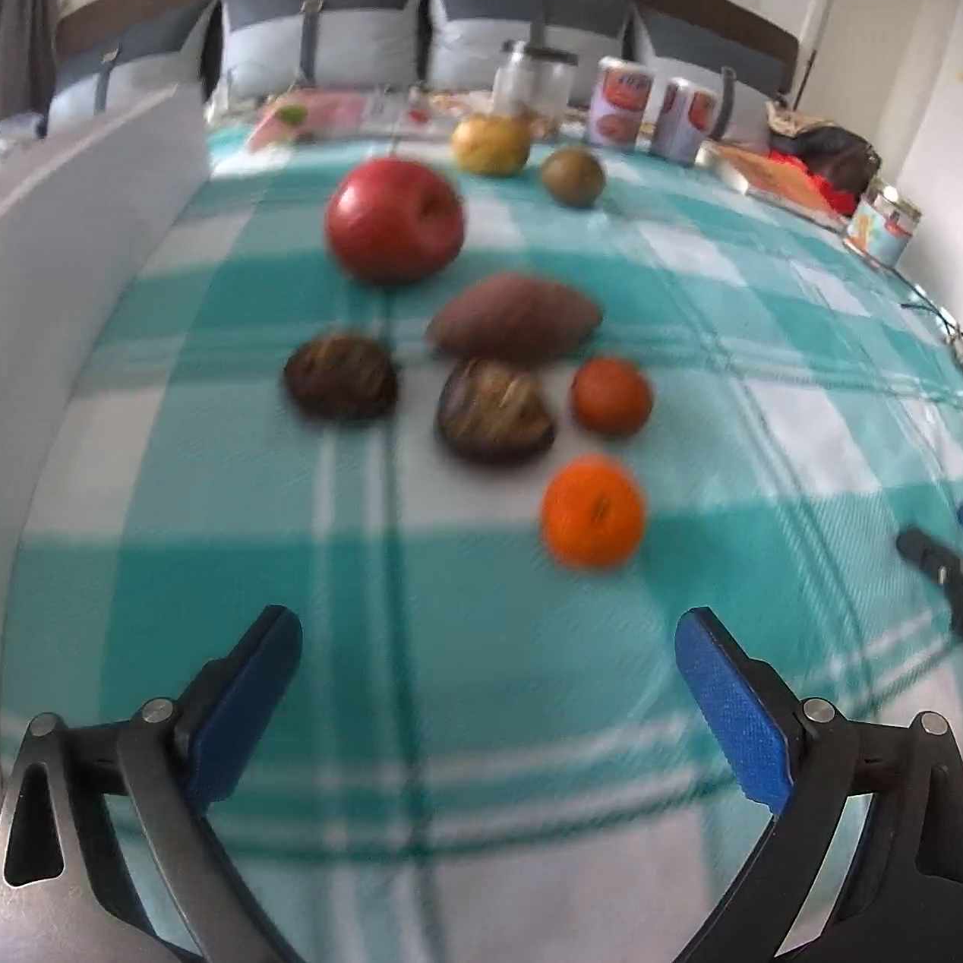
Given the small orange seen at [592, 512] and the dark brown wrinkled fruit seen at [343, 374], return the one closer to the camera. The small orange.
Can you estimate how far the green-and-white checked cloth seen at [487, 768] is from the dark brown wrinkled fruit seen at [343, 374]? 13.2 cm.
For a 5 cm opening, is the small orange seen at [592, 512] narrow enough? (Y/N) Y.
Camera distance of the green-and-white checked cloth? 10.8 cm.
